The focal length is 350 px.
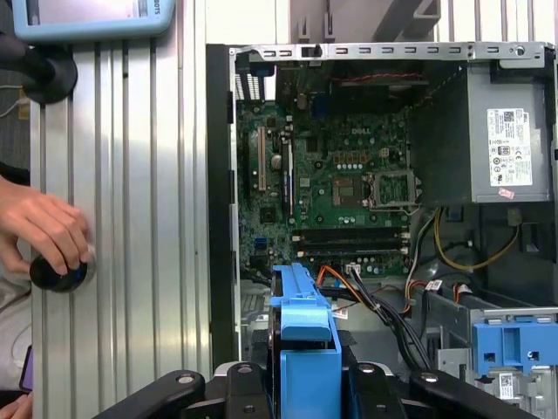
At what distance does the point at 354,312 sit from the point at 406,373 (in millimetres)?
112

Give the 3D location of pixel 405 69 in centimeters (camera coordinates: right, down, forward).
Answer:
(12.8, -14.3, 34.1)

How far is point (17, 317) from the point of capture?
2.309ft

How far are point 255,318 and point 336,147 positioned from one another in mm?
260

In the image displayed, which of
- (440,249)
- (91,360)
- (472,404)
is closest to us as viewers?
(472,404)

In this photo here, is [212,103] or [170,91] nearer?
[212,103]

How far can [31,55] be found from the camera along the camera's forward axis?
0.447 meters

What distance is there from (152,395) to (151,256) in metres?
0.422

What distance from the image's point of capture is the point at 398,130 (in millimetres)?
482

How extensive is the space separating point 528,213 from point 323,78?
0.268m

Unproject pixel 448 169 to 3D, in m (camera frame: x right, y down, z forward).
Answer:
(0.192, -0.049, 0.384)

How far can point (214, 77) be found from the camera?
0.323 m

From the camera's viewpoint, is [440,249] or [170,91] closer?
[440,249]

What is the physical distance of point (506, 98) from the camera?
1.124ft

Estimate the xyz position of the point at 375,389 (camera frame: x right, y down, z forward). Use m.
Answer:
(0.028, 0.051, 0.099)

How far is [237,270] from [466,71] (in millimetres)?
301

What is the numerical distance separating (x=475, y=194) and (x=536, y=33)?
355mm

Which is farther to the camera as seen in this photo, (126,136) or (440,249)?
(126,136)

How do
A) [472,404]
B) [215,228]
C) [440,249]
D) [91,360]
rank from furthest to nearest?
[91,360] > [440,249] > [215,228] > [472,404]

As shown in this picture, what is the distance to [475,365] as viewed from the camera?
32.8 cm

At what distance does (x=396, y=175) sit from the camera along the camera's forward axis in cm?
47.1

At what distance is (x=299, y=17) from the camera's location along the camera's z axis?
495mm

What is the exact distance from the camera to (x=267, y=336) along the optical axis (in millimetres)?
143
